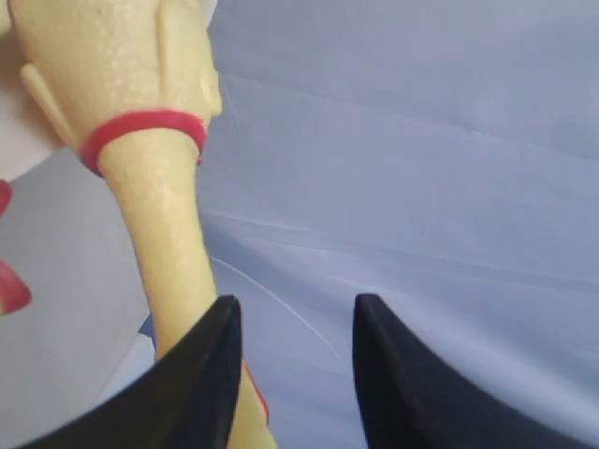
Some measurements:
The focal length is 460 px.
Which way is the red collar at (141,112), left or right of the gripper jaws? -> Left, judging by the image.
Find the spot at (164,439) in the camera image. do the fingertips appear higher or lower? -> In the camera image, the fingertips appear higher than the spot at (164,439).
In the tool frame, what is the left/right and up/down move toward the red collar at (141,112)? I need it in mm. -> Move 59 mm left and 43 mm up.
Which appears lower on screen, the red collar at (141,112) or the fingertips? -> The fingertips are lower in the picture.
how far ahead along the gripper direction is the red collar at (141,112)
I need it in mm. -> 81 mm along the approach axis.
